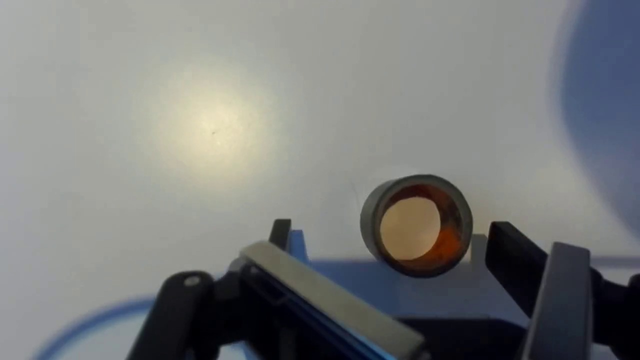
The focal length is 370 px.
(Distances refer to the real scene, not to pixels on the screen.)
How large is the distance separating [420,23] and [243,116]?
10.5 centimetres

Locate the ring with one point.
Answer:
(452, 245)

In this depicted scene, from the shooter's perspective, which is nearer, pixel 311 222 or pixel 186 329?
pixel 186 329

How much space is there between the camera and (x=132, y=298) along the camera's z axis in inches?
6.86

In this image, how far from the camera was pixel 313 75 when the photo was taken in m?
0.189

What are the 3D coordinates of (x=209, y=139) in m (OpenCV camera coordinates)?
(-0.056, -0.021, 0.183)

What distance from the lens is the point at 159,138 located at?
181 millimetres

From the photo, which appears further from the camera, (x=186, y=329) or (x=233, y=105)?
(x=233, y=105)

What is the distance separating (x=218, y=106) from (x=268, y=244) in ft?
0.301

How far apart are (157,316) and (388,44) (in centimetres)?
16.5

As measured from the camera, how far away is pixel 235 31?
0.614ft

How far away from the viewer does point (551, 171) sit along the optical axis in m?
0.194

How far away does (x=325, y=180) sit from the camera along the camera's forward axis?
0.185 metres

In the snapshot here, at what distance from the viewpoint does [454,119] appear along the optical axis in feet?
0.630

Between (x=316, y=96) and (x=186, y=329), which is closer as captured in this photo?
(x=186, y=329)

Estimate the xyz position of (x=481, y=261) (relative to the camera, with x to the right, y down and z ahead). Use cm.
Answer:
(8.2, 4.1, 18.8)

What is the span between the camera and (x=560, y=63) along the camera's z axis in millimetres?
197

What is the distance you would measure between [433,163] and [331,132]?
0.181 feet
